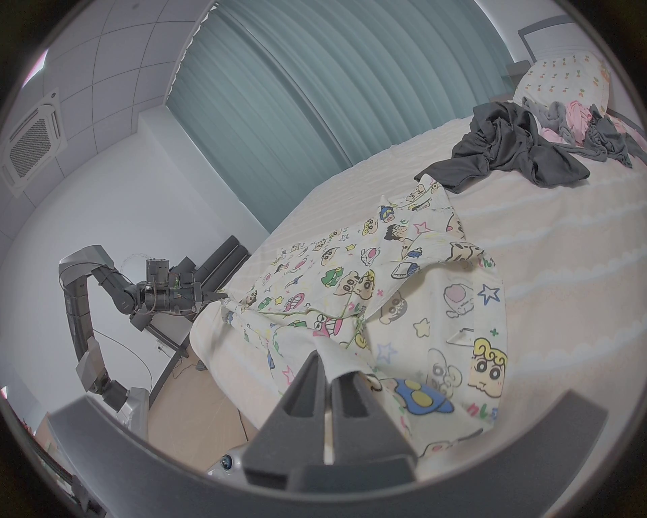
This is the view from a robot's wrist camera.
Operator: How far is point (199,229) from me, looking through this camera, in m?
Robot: approx. 2.031 meters
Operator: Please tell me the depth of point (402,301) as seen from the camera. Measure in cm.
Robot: approx. 18.0 centimeters
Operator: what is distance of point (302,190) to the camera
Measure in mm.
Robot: approx. 1831 millimeters
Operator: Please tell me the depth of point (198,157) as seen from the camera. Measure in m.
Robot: approx. 1.971 meters
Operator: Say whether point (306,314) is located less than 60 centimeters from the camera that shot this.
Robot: yes
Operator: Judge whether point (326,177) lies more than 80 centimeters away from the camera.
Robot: yes
